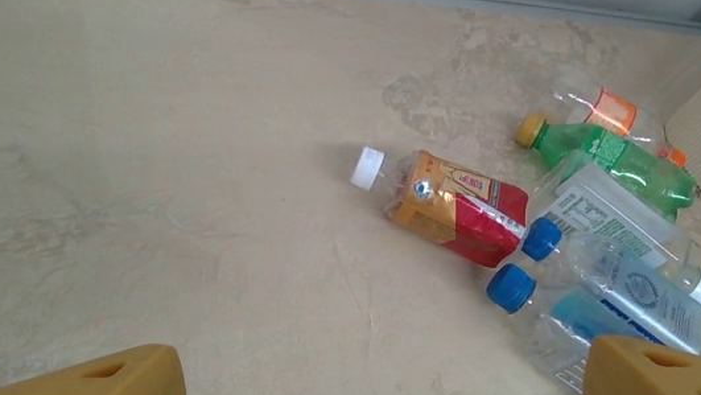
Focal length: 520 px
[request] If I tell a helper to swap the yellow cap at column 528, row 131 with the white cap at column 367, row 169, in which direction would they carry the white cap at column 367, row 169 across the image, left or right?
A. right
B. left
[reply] A
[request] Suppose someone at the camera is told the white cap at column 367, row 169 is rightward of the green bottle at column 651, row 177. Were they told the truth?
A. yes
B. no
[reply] B
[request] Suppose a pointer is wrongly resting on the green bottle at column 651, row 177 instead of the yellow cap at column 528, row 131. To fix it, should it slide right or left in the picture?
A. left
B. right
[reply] A
